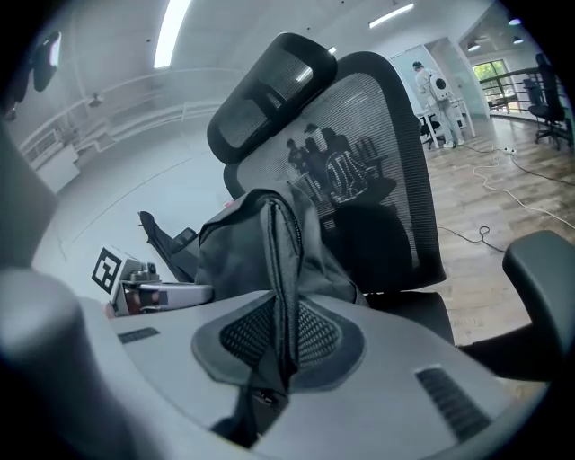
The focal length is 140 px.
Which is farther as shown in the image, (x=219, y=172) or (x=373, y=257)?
(x=219, y=172)

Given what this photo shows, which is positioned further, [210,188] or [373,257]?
[210,188]

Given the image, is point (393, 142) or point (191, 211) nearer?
point (393, 142)

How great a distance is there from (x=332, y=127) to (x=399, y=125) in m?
0.124

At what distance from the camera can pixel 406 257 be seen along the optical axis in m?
0.254

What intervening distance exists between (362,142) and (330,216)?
6.73 inches

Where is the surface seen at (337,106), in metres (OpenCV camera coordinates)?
(0.096, -0.232, 0.204)

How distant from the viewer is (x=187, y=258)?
144.8 centimetres

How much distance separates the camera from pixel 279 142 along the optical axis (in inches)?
11.88

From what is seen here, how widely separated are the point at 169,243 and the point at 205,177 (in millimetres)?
1230

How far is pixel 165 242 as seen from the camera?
134.3cm

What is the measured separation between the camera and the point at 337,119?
0.711 feet

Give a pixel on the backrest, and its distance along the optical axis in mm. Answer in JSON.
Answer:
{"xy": [369, 162], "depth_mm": 220}

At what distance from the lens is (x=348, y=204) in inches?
10.86

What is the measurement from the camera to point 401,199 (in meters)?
0.212

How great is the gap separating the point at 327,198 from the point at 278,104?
0.796 ft

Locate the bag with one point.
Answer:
(246, 256)

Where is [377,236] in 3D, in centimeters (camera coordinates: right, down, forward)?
(20.0, 2.3, 27.0)

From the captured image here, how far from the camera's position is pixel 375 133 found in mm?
192
